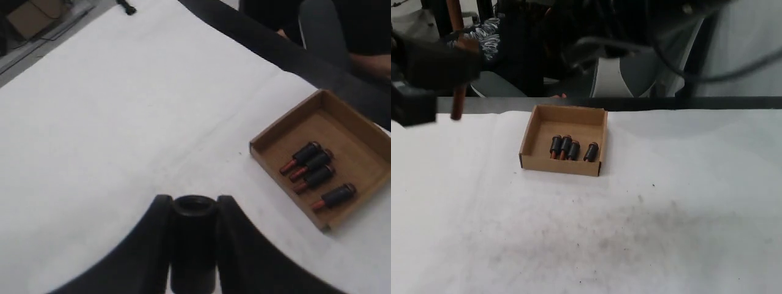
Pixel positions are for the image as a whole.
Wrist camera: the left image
Find the distance between the black sleeve at 194,245 and the box at 342,122.
around 0.452m

How far does the camera sit from the box at 342,122?
around 0.485m

What's the difference between how far the point at 84,137 is and how far the black sleeve at 194,245 is from the camera?
around 0.446m

